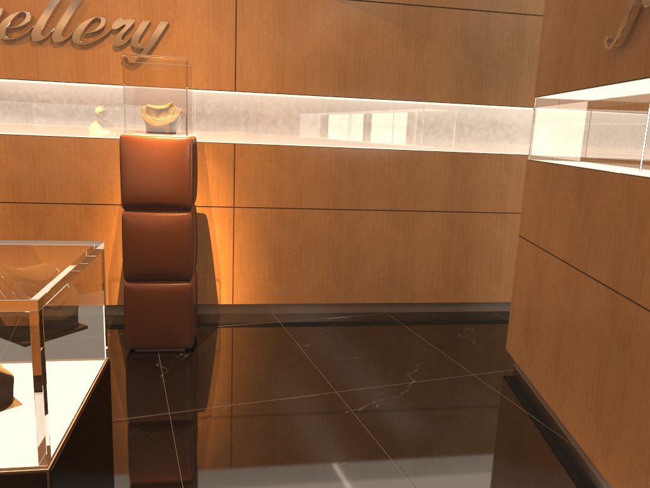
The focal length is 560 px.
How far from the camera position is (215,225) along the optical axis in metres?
4.62

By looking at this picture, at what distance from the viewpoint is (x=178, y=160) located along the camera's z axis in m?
3.68

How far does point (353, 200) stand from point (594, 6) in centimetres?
237

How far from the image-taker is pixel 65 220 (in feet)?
14.5

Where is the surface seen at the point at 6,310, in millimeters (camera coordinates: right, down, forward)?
(-632, 131, 1116)

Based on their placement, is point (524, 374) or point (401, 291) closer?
point (524, 374)

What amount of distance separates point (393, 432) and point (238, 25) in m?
3.17

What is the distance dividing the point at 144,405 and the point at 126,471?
64cm

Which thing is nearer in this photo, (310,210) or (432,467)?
(432,467)

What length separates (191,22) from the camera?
14.0ft

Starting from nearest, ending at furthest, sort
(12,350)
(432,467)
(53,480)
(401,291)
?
(12,350)
(53,480)
(432,467)
(401,291)

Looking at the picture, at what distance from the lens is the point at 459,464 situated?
2.77m

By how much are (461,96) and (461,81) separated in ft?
0.41

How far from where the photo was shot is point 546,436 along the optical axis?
307cm

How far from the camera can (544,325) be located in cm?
332

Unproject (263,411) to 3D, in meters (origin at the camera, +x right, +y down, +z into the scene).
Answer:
(-0.35, 0.95, 3.21)

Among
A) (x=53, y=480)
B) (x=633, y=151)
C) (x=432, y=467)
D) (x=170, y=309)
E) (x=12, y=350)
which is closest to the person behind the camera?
(x=12, y=350)

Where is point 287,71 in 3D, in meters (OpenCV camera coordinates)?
(-0.30, -1.37, 4.47)

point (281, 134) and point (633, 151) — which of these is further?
point (281, 134)

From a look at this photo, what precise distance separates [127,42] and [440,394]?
337 centimetres

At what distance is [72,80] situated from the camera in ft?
13.9

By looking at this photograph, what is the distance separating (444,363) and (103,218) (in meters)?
2.85

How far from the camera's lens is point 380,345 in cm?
428
